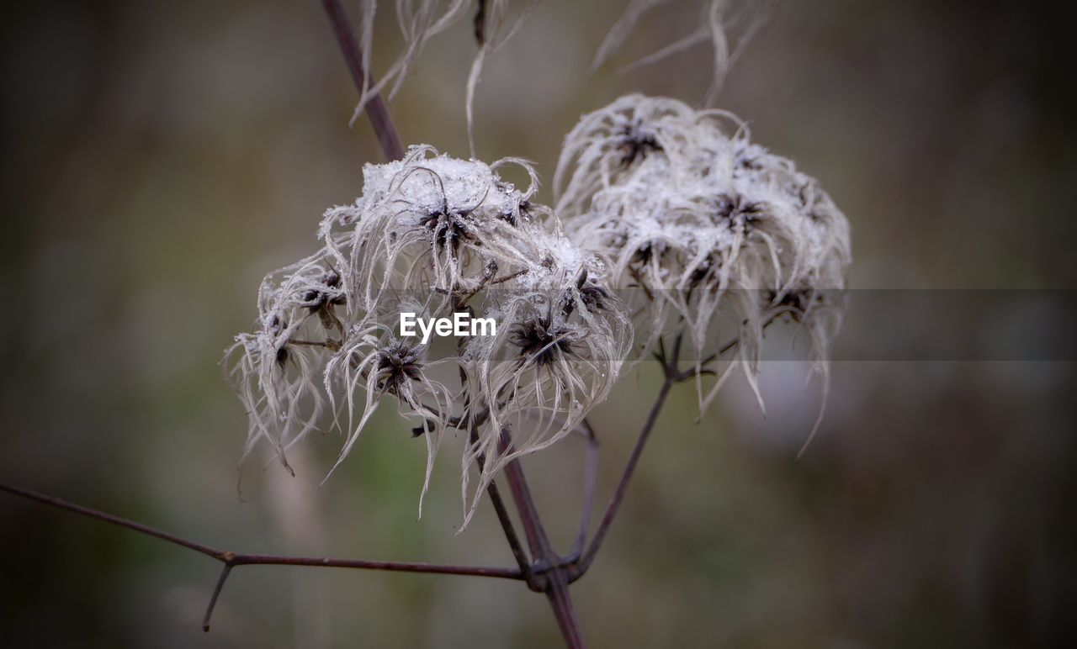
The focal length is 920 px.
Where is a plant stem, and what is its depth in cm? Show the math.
Pixel: (626, 477)
Edge pixels: (574, 580), (676, 367)
Apparent size = sqrt((676 - 574)^2 + (580 - 367)^2) = 236 px
True size: about 4.5 cm
Distance from the camera = focal length * true size / apparent size = 920 * 4.5 / 236 = 17.5 cm
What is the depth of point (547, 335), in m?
0.152
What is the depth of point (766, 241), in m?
0.181
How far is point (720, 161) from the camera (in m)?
0.187
